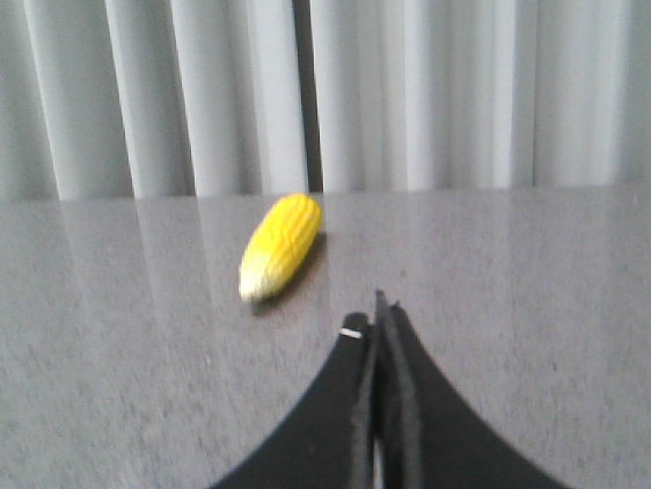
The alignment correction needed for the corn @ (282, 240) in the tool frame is 7.7 centimeters left and 13.1 centimeters down.
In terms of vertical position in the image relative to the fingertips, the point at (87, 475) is further down.
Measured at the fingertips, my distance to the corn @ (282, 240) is 37.0 centimeters.
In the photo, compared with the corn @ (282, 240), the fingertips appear lower.
